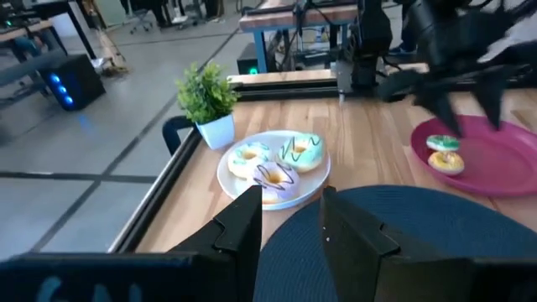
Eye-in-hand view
[request] My fingers vs the green-topped donut located at 442,145: how far apart, left to right? A rough figure will do.
[reply] Right 27 cm.
[request] How far away does the green-topped donut located at 442,145 sit from the point where this was shot? A rough figure will do.
[reply] 45 cm.
